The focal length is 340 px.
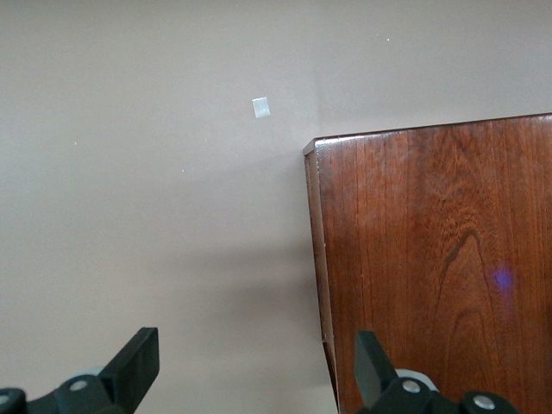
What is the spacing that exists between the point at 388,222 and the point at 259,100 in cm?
30.7

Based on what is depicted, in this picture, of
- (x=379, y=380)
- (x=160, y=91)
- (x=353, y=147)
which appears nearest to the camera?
(x=379, y=380)

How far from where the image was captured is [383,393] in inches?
4.01

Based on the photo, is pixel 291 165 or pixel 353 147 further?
pixel 291 165

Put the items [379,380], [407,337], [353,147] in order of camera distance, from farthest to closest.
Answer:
[407,337] → [353,147] → [379,380]

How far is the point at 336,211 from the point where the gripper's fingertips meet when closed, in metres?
0.212

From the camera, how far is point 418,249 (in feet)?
1.178

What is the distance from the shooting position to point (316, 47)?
1.746ft

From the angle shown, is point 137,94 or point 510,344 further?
point 137,94

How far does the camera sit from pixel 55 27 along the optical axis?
53.2 cm

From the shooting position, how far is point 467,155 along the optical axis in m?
0.346

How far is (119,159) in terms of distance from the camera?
21.89 inches

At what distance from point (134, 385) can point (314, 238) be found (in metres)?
0.423

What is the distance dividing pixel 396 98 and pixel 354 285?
13.23 inches

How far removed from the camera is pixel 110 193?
56.3 cm

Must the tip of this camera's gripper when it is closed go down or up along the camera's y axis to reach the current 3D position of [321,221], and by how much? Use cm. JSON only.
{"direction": "up", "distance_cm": 5.1}

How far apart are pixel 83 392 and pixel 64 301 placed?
1.932 ft

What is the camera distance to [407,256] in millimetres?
360

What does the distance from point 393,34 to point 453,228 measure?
13.61 inches

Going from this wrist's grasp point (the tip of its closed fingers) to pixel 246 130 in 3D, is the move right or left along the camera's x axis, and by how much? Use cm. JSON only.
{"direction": "left", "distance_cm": 4.3}

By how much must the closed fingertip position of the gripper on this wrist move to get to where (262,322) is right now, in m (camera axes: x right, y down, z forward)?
(-0.018, 0.134, 0.424)

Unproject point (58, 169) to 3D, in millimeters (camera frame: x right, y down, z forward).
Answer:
(-371, -70, 558)

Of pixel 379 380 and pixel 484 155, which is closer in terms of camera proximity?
pixel 379 380

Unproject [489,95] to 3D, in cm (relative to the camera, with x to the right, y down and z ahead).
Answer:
(34.4, -18.8, 54.0)

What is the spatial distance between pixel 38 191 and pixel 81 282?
0.172 meters

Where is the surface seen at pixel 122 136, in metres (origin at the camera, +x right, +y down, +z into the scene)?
(-0.260, -0.123, 0.551)

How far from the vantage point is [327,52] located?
0.533 metres
